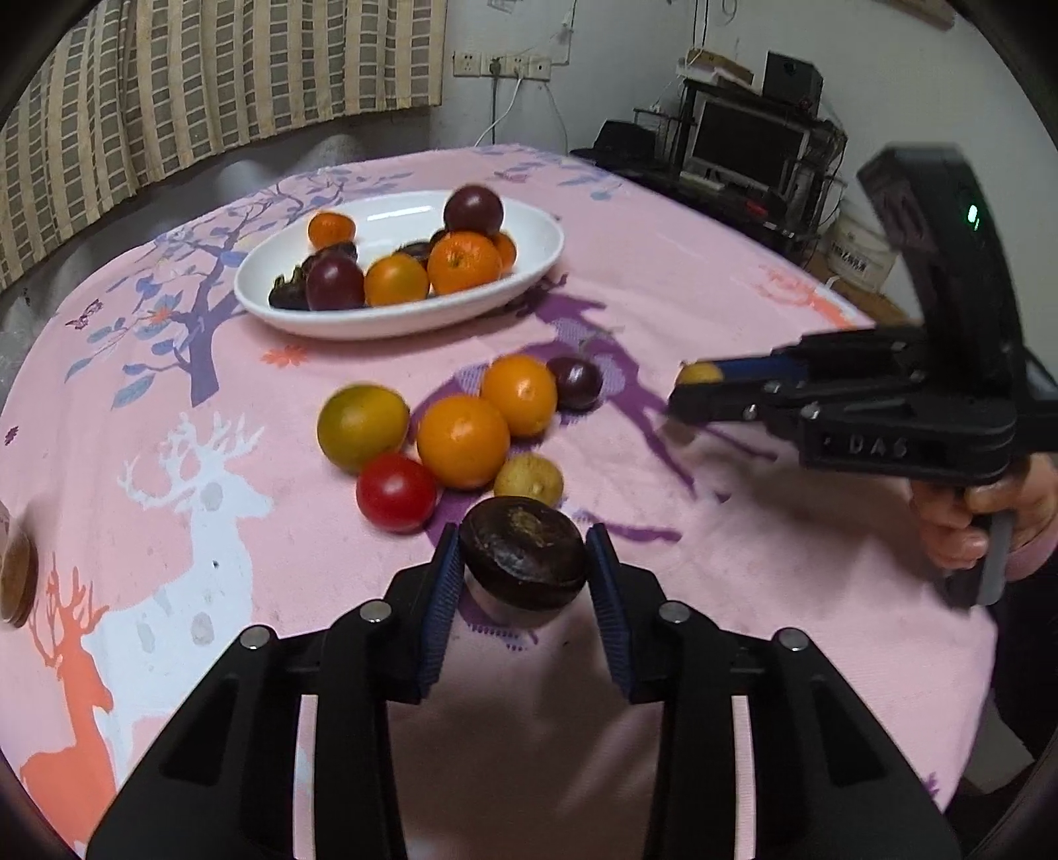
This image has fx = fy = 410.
Query: Please tell me the depth of the dark fruit as seen from the camera.
A: 45 centimeters
B: 10 centimeters
C: 21 centimeters
D: 93 centimeters
Result: B
Query: Planning a pinch grasp on the dark fruit: how wide is it?
A: 24 centimeters
B: 3 centimeters
C: 12 centimeters
D: 7 centimeters
Result: B
